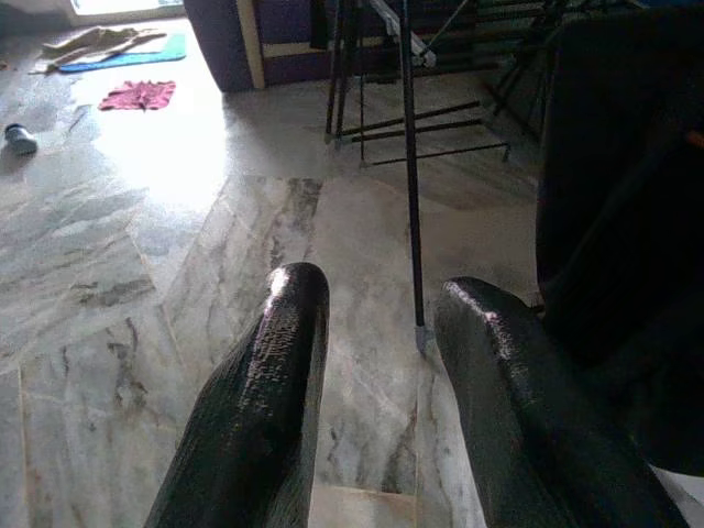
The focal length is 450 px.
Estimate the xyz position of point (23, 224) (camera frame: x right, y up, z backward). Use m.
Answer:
(-0.882, 0.097, -1.192)

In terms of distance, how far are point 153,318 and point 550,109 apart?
0.90 metres

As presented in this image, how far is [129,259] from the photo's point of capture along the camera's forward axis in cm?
110.2

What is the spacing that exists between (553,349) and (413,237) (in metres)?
0.75

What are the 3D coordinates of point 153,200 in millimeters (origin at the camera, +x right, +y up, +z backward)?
(-565, 170, -1255)

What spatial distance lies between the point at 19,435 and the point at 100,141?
3.246 feet

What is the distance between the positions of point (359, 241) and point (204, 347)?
44.7 centimetres

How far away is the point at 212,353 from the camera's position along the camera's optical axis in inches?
36.23

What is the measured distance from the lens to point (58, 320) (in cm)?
97.8

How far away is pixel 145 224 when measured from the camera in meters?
1.19

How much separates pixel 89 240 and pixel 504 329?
129.0cm

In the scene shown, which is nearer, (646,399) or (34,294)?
(646,399)

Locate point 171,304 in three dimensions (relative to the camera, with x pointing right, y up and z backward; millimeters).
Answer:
(-414, -96, -1007)

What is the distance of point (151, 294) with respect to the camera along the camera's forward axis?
3.370ft

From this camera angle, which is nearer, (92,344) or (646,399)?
(646,399)

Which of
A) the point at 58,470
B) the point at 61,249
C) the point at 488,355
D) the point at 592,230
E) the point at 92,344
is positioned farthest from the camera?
the point at 61,249

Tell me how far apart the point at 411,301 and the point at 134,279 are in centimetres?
64.9

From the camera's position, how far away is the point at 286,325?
0.07 m

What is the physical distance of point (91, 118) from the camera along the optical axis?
1563 millimetres

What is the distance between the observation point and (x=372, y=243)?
44.59 inches

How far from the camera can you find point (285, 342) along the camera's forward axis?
66 millimetres

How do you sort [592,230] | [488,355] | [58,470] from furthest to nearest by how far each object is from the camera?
[58,470] → [592,230] → [488,355]

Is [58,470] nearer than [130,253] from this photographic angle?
Yes
